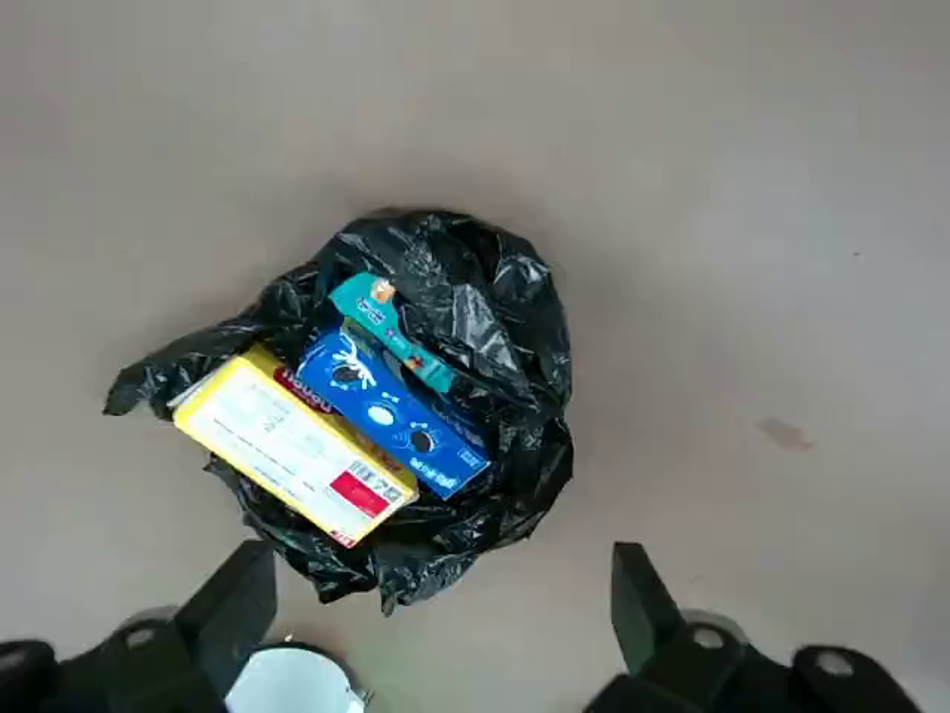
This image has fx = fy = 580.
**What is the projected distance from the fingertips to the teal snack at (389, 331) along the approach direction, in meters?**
0.302 m

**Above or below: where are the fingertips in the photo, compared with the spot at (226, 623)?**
above

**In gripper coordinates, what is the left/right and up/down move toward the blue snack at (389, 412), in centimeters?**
6.9 cm to the left and 2.8 cm down

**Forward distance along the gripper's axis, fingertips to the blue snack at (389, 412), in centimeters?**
31.5 cm

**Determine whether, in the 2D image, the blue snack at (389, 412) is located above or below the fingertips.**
above

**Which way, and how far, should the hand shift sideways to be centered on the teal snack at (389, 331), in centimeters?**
6.6 cm to the left

